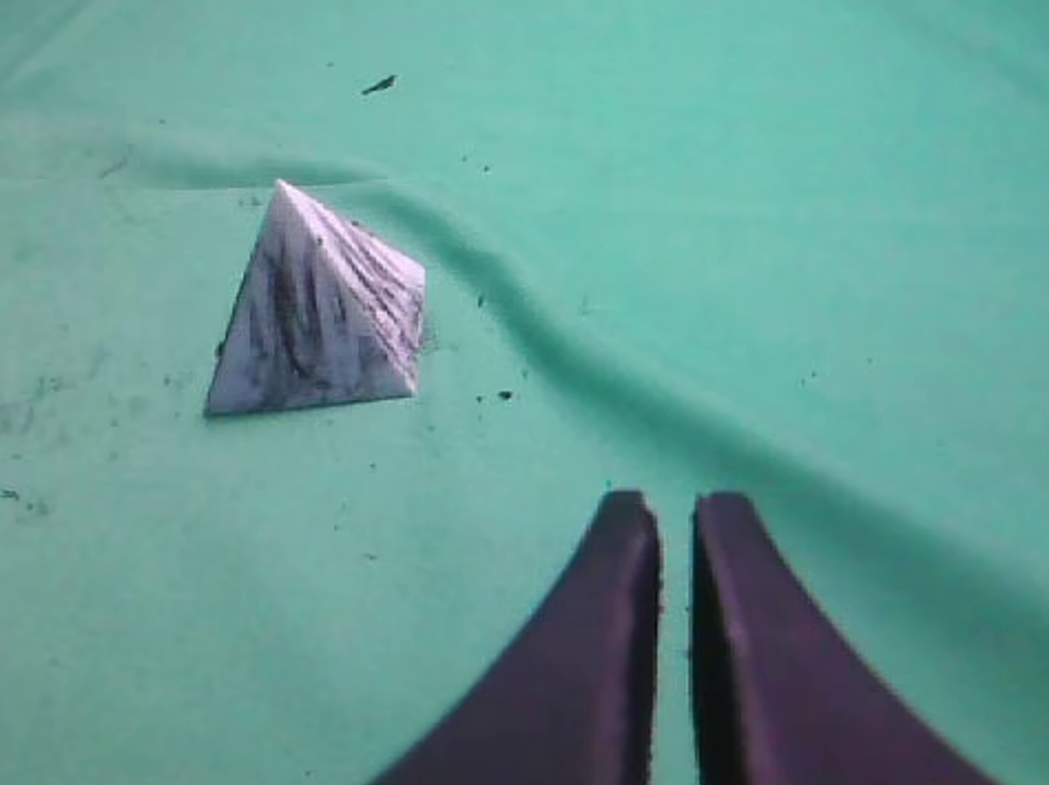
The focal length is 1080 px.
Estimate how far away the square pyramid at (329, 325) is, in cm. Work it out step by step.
Actual span ≈ 5.5 cm
Edges: (237, 295), (420, 356)
Span in the image = √((420 - 237)² + (356 - 295)²) = 193 px
Depth = focal length · actual span / span in the image = 1080 · 5.5 / 193 = 30.8 cm
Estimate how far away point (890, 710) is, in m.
0.076
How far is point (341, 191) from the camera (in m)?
0.405
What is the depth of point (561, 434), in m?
0.310
